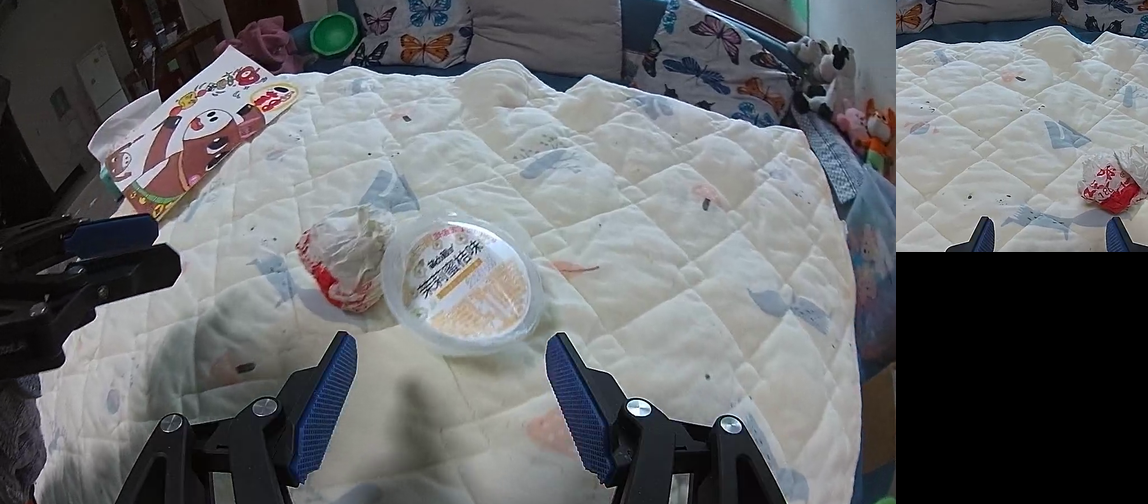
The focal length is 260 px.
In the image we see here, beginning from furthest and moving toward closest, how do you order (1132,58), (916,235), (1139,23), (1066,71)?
(1139,23)
(1132,58)
(1066,71)
(916,235)

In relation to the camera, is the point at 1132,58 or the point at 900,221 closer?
the point at 900,221

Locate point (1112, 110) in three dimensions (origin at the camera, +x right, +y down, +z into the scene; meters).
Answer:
(0.105, -0.020, 0.294)

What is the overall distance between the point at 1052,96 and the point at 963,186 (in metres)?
0.15

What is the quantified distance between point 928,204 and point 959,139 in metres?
0.07

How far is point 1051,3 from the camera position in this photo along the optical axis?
4.305 ft

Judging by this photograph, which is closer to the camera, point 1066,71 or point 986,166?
point 986,166

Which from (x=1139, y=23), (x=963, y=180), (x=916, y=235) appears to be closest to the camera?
(x=916, y=235)

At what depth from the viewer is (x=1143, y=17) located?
118.5 centimetres

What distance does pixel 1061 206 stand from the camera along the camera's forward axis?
207 mm

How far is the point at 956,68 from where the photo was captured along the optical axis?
34.4 cm

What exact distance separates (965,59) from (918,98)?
0.317 feet

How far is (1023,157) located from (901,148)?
125mm

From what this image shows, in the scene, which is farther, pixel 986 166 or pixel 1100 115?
pixel 1100 115

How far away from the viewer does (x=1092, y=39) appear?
3.774ft

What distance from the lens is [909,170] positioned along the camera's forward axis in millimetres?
231

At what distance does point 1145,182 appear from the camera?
172 mm

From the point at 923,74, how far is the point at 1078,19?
3.652 ft

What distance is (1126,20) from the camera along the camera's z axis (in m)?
1.19

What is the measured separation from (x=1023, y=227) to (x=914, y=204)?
0.10 meters

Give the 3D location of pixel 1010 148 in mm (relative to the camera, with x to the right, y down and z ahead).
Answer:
(-11, 21, 250)

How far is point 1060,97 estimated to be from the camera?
0.30 meters

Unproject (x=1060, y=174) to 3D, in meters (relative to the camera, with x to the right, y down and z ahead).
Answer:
(0.034, 0.043, 0.230)
